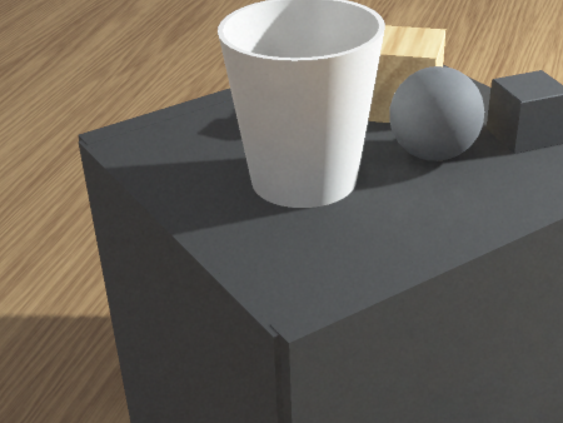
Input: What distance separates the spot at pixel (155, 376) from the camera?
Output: 63.2 cm
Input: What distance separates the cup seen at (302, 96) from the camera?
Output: 47.5 cm
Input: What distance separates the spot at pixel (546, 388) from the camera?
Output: 58.8 cm
